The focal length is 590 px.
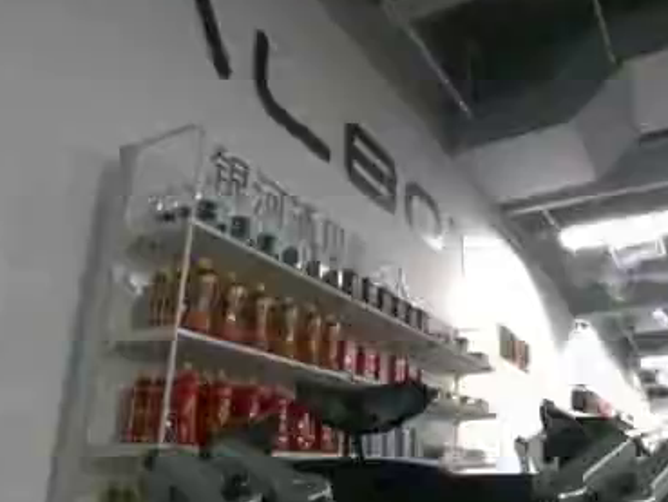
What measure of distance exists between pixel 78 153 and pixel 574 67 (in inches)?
84.91

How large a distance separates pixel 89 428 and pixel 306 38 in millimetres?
1373

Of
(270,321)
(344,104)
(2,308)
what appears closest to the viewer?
(2,308)

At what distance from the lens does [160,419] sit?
1034mm

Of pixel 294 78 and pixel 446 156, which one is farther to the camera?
pixel 446 156

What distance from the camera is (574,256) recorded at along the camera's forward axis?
338.1cm

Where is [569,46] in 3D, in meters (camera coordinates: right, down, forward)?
(1.055, -0.911, 2.584)

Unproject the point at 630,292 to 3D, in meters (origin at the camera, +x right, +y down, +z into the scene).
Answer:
(1.814, 0.253, 3.471)

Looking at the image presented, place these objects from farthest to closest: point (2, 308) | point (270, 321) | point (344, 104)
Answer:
point (344, 104) → point (270, 321) → point (2, 308)

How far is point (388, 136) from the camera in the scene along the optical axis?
85.86 inches

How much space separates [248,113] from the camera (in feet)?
5.127

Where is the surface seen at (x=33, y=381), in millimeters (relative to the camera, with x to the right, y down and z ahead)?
(-471, 205, 938)

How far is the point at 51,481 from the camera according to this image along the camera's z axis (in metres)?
0.936

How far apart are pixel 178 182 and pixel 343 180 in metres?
0.748

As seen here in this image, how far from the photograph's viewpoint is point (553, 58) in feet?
8.516

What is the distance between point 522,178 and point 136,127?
1952 mm

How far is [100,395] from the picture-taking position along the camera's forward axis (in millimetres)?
1015

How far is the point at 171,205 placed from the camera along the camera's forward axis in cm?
116.0

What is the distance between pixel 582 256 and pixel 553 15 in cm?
146.8

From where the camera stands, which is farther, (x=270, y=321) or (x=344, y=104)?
(x=344, y=104)

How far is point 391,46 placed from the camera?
244.0 cm

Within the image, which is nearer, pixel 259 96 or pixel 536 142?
pixel 259 96

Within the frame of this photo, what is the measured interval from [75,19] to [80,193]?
1.200 feet
